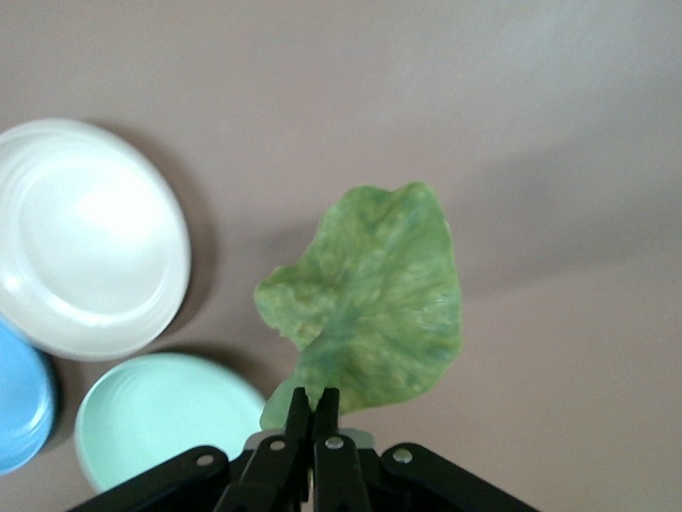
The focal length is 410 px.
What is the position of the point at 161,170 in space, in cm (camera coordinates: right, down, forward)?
(-15.1, -7.3, 34.1)

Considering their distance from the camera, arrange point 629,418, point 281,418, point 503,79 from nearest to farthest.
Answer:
point 281,418 → point 503,79 → point 629,418

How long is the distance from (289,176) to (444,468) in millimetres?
268

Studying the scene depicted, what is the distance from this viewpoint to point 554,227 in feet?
1.06

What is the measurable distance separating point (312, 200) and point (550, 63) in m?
0.20

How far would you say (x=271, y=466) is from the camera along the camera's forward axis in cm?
10.6

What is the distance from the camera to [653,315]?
13.19 inches

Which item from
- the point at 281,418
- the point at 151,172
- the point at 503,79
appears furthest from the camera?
the point at 151,172

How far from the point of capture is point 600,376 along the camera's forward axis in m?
0.35

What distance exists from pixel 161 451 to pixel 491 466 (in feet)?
1.05

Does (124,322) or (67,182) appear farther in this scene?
(124,322)

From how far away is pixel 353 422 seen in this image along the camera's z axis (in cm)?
38.7

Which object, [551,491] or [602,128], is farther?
[551,491]

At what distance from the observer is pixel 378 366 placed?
153mm

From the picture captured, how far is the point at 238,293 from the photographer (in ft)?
1.20

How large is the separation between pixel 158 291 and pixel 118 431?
0.16 meters

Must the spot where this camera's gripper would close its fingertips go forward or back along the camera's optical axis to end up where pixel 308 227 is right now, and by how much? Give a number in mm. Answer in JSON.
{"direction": "forward", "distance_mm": 179}

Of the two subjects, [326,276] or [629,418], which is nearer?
[326,276]

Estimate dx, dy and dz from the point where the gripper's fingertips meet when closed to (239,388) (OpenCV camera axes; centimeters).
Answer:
(-8.2, 5.7, 20.4)

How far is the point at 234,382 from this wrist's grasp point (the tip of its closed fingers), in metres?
0.22

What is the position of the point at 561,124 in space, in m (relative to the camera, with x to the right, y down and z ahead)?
(0.162, -0.099, 0.305)

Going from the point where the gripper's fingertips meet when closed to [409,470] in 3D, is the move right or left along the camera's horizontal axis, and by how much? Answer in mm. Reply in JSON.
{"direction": "right", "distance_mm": 27}

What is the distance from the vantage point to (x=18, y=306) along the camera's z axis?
37.3 cm

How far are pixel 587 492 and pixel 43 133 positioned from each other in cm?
57.0

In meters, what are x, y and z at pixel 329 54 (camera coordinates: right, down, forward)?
(-0.010, -0.152, 0.307)

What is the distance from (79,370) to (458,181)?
39.6 cm

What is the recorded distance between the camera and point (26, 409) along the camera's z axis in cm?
40.6
